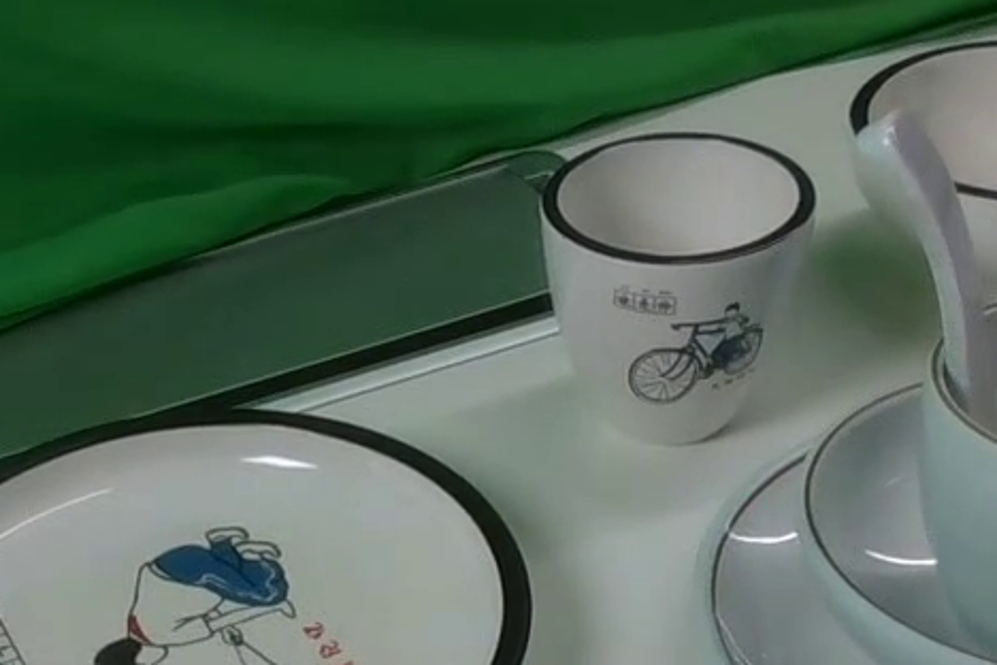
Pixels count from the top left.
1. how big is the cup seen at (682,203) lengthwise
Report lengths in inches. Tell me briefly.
3.7 inches, roughly.
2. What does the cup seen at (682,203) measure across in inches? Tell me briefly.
Close to 2.5 inches.
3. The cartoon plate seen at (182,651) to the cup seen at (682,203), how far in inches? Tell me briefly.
About 8.2 inches apart.
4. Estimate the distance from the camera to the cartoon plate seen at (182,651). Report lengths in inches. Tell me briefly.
Close to 21.1 inches.
